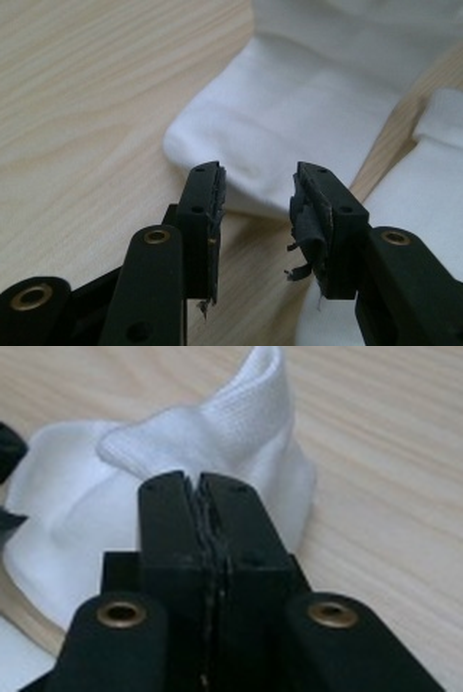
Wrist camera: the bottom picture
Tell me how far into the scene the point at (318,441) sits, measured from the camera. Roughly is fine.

Roughly 22cm

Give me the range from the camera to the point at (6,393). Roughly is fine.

Roughly 24cm

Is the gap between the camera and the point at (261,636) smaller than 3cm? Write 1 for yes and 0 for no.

0

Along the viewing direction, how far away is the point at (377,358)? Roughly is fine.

Roughly 24cm

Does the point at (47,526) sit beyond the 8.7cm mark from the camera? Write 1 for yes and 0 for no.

1

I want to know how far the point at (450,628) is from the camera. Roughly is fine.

Roughly 18cm

